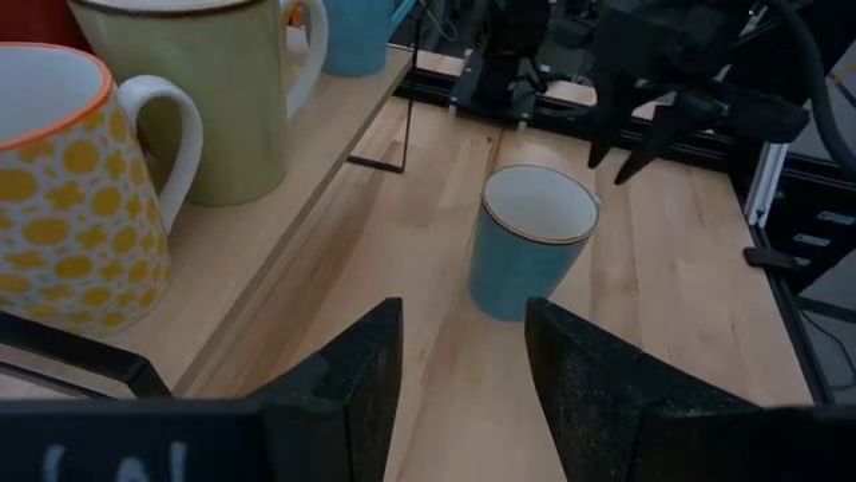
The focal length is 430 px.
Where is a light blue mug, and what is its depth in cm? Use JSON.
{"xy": [539, 212], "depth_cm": 34.5}
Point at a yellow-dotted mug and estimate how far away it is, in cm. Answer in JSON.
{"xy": [87, 220], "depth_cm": 15.8}
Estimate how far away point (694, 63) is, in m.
0.263
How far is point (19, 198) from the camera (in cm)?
13.7
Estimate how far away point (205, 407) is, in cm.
3.5
